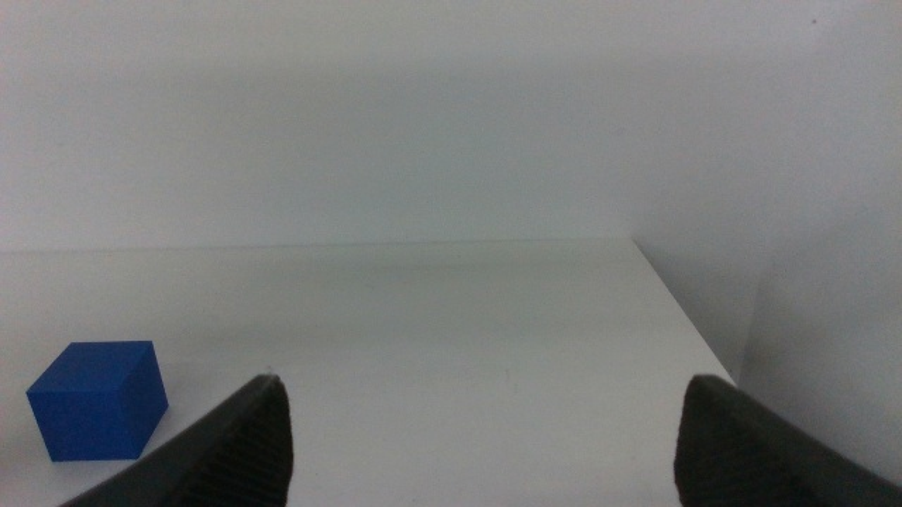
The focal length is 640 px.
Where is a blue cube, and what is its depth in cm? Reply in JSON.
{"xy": [97, 399], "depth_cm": 35.3}
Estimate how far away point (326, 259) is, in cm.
63.7
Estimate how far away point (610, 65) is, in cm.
60.2
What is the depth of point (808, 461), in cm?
8.4
